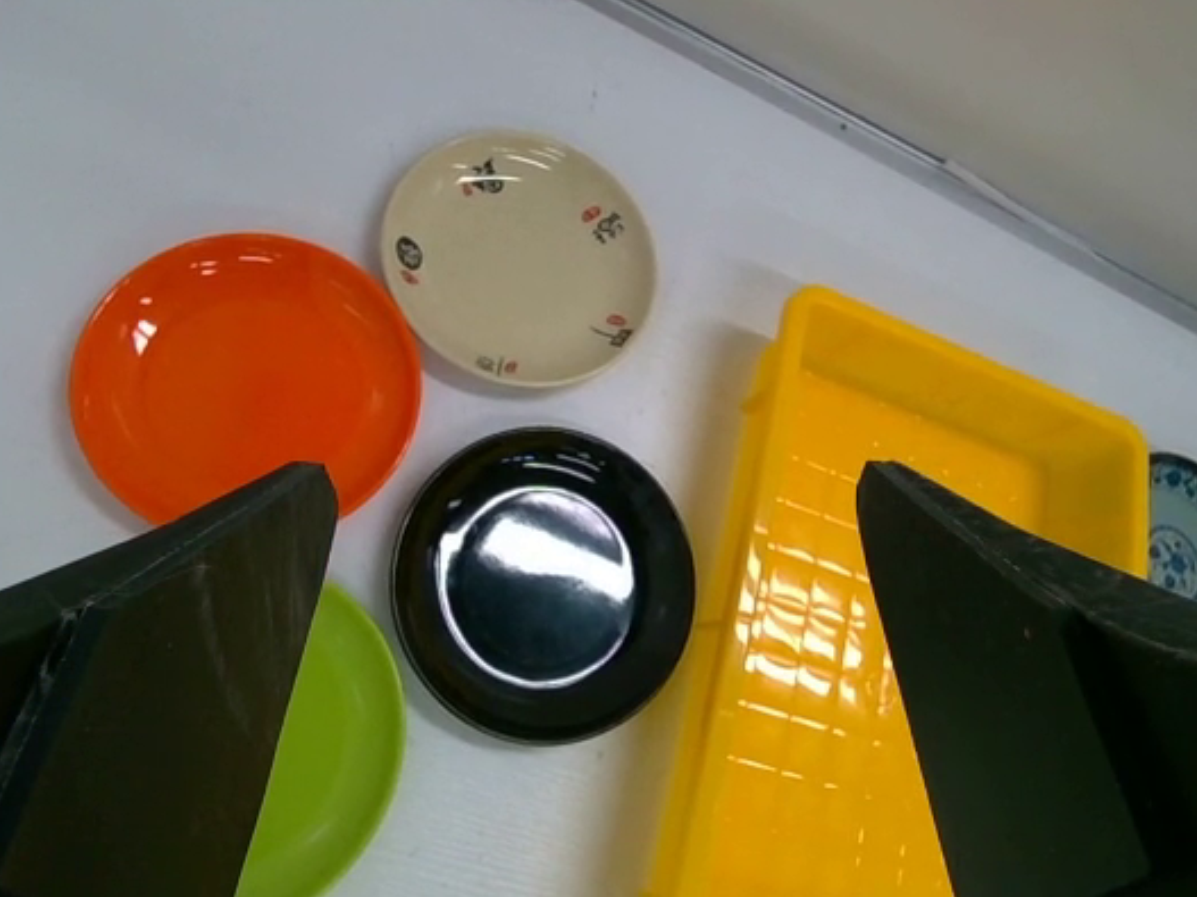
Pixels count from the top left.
Moving the orange plate at (248,353) toward the green plate at (339,750): up or down, as seen in the picture?
down

Hey, quick question: would the beige plate at (516,246) be too wide for the gripper if the fingers open to 37 cm? Answer yes or no.
no

At a 6 cm opening, is the black plate at (541,562) narrow enough for the gripper fingers? Answer yes or no.
no

In the camera view, which way is the black plate at (541,562) from the green plate at (339,750): left or right?
right

Where is the orange plate at (248,353) relative to the beige plate at (516,246) in the image, left or right?
left

